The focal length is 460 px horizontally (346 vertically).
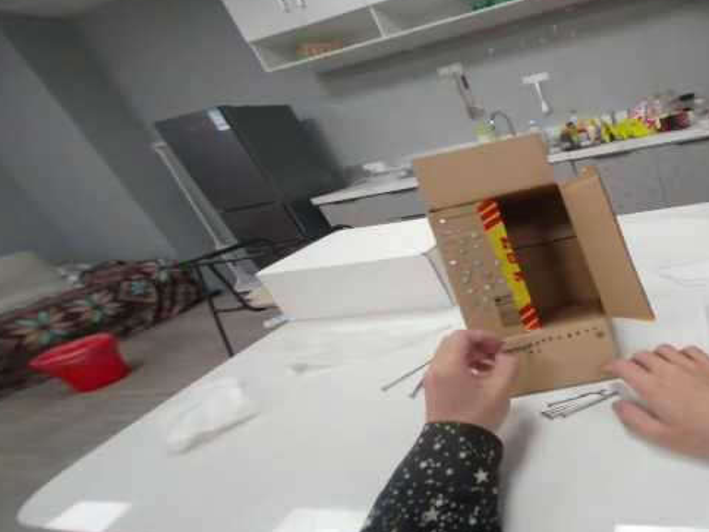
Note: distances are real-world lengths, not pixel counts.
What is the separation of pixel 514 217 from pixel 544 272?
0.116 meters

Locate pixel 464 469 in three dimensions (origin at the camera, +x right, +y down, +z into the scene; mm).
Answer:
(74, 190, 342)

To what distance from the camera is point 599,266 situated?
0.407m

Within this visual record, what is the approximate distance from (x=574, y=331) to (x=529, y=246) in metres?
0.217

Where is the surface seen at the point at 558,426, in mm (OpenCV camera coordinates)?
(167, 191, 391)

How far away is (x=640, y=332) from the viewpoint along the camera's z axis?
454mm

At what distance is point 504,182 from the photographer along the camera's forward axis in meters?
0.473

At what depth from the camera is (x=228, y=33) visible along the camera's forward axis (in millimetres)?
3074

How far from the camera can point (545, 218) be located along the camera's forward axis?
58.0 centimetres

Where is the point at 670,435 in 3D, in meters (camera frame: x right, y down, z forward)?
(0.214, 0.170, 0.292)

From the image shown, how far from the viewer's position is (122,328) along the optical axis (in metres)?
5.211

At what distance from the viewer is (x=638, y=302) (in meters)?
0.370

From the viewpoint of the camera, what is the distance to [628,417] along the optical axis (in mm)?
342

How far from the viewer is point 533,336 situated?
476 mm
